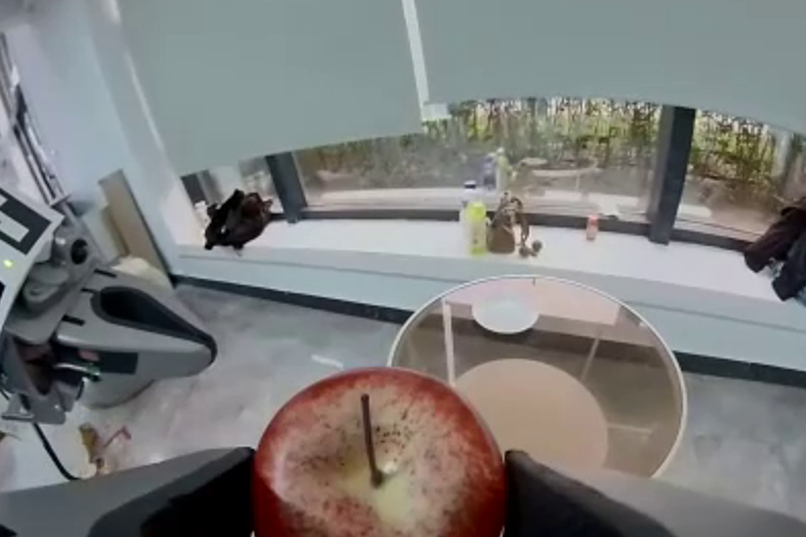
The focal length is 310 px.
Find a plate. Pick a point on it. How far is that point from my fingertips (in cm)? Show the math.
Where the fingertips would meet: at (352, 444), depth ≈ 10.7 cm
Plate: at (503, 312), depth ≈ 75.2 cm
Ahead = object depth − fingertip depth = 75.2 − 10.7 = 64.5 cm
Right of the fingertips ≈ 34.1 cm
Down from the fingertips ≈ -1.9 cm
Distance = √(ahead² + right² + down²) = √(64.5² + 34.1² + (-1.9)²) = 73.0 cm
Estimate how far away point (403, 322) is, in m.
1.54
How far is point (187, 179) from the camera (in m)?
2.06
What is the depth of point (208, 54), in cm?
123.9
